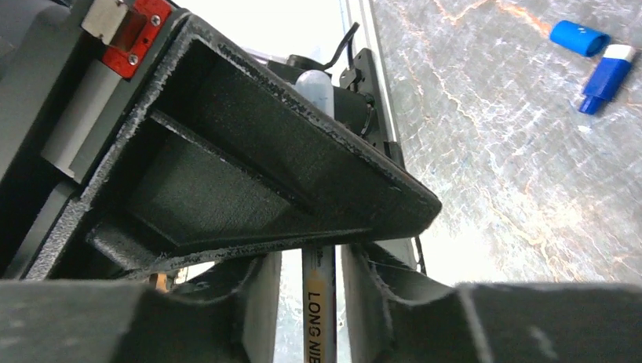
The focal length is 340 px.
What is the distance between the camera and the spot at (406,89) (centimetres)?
38.8 centimetres
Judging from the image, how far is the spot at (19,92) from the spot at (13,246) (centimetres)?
4.4 centimetres
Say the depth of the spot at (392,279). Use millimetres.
80 millimetres
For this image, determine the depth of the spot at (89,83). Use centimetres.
7.7 centimetres
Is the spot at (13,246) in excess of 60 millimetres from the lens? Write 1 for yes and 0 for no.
1
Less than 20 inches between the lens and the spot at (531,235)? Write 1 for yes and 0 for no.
1
